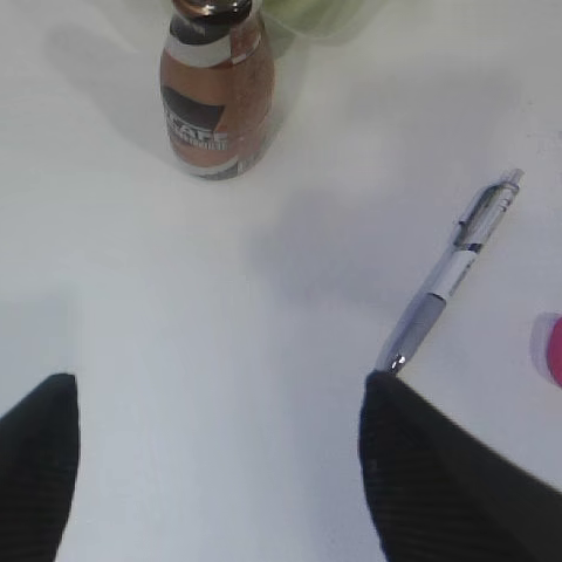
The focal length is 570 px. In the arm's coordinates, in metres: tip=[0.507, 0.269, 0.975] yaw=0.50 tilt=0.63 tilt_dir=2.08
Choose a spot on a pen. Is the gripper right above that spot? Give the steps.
Pen: pixel (478, 223)
Where the gripper would land: (216, 416)
Gap right in the picture ≈ 0.149 m
Gap up in the picture ≈ 0.109 m
Picture right, in the arm's axes = (cos(yaw), sin(yaw)) = (cos(0.50), sin(0.50)) = (0.878, 0.479)
Picture up, in the arm's axes = (-sin(yaw), cos(yaw)) = (-0.479, 0.878)
Move = gap right × picture right + gap up × picture up = 0.149 × (0.878, 0.479) + 0.109 × (-0.479, 0.878) = (0.079, 0.167) m
New position = tip + move = (0.507, 0.269) + (0.079, 0.167) = (0.586, 0.436) m
Length of the move = √(0.079² + 0.167²) = 0.185 m
Lined up (within 0.02 m)? 0.185 ≥ 0.02, so no
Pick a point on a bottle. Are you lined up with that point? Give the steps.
Bottle: pixel (217, 61)
Where the gripper would land: (216, 416)
Gap right in the picture ≈ -0.001 m
Gap up in the picture ≈ 0.145 m
Picture right, in the arm's axes = (cos(yaw), sin(yaw)) = (cos(0.50), sin(0.50)) = (0.878, 0.479)
Picture up, in the arm's axes = (-sin(yaw), cos(yaw)) = (-0.479, 0.878)
Move = gap right × picture right + gap up × picture up = -0.001 × (0.878, 0.479) + 0.145 × (-0.479, 0.878) = (-0.070, 0.127) m
New position = tip + move = (0.507, 0.269) + (-0.070, 0.127) = (0.437, 0.396) m
Length of the move = √((-0.070)² + 0.127²) = 0.145 m
Lined up (within 0.02 m)? 0.145 ≥ 0.02, so no
